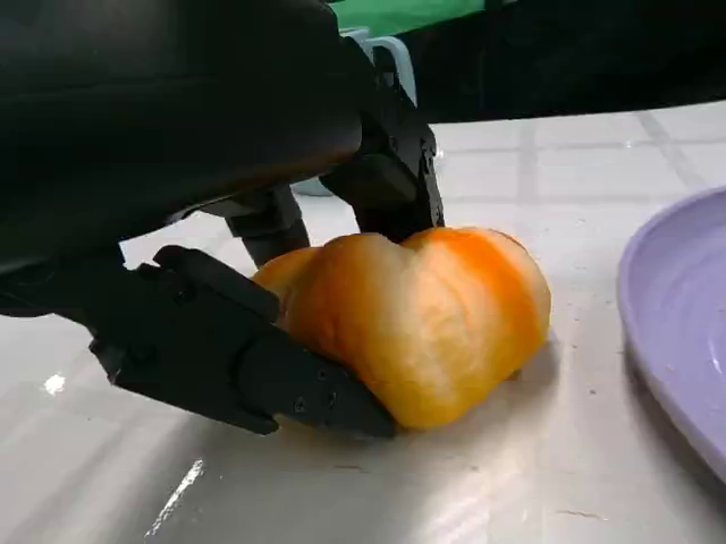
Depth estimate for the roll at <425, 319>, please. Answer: 111 mm
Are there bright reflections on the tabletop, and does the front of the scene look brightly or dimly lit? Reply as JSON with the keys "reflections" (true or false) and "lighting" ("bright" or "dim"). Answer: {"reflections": true, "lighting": "bright"}
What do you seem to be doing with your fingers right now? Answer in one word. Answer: Grasping
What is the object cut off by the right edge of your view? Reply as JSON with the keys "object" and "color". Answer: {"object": "plate", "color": "light purple"}
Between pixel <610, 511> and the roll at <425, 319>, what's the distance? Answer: 66 mm
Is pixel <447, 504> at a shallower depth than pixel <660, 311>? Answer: Yes
